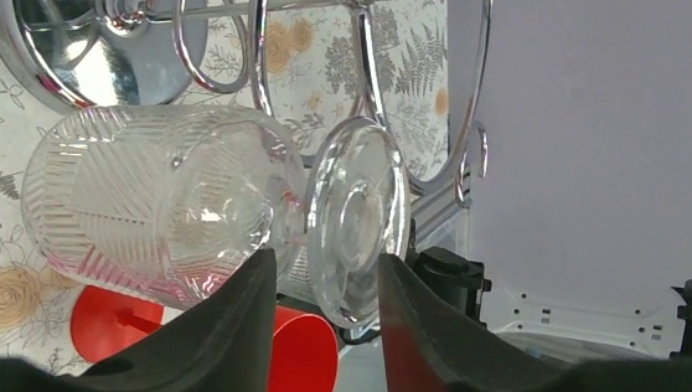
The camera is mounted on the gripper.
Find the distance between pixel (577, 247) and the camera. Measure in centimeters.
84.7
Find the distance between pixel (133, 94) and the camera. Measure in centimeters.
36.8
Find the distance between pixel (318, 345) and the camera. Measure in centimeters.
32.4
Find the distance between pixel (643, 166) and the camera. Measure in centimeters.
75.6
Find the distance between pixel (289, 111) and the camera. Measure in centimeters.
51.1
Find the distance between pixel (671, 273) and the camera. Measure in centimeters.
78.3
